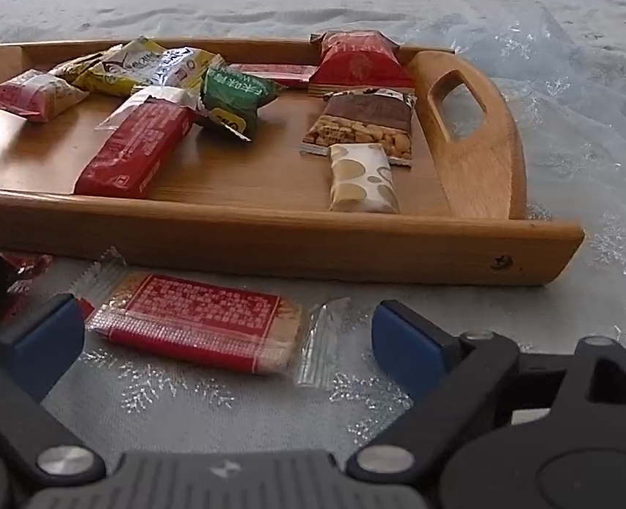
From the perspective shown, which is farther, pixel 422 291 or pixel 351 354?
pixel 422 291

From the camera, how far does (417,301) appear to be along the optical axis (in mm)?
190

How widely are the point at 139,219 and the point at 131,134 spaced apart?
0.209 feet

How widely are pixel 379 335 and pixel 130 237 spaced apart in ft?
0.313

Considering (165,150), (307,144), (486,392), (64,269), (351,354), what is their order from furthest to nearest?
(307,144)
(165,150)
(64,269)
(351,354)
(486,392)

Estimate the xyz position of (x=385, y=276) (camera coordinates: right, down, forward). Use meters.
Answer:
(0.026, 0.008, 0.194)

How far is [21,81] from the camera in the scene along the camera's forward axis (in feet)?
0.912

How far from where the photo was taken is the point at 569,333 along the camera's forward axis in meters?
0.174

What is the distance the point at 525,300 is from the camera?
19.0 cm

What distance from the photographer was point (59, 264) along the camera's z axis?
194 mm

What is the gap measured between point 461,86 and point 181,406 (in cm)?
28.0

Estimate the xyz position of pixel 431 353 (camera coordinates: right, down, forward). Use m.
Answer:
(0.025, 0.021, 0.112)

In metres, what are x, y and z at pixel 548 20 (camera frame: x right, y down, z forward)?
(0.209, -0.188, 0.408)

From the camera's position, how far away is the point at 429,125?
0.966 feet

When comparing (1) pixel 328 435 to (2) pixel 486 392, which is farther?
(1) pixel 328 435

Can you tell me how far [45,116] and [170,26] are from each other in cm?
27.4

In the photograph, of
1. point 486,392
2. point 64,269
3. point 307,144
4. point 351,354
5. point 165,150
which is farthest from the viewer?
point 307,144

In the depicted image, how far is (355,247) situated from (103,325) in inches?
3.41

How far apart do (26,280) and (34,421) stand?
0.135 m

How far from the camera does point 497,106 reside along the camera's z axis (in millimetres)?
251

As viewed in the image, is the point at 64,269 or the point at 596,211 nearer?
the point at 64,269

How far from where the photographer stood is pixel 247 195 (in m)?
0.236

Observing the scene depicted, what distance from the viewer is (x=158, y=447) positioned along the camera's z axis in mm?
133
